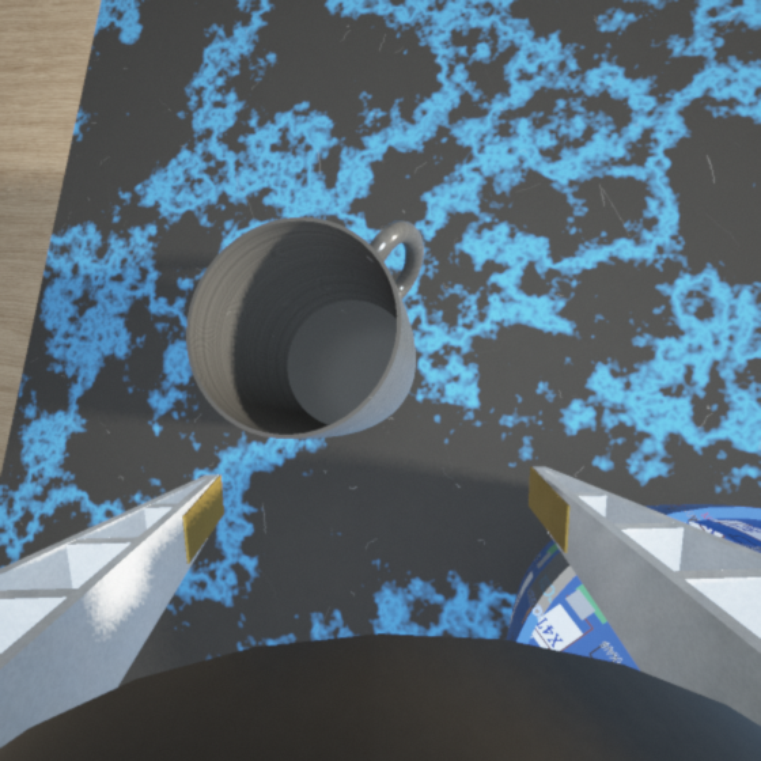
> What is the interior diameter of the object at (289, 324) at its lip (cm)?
9 cm
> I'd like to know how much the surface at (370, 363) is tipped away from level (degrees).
0 deg
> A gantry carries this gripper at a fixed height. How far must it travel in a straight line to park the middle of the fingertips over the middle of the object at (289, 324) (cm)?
8 cm
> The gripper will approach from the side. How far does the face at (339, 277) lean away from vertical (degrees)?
3 deg
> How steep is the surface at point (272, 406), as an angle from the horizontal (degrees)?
87 deg
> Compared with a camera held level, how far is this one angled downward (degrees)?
78 deg
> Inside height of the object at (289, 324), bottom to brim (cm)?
10 cm
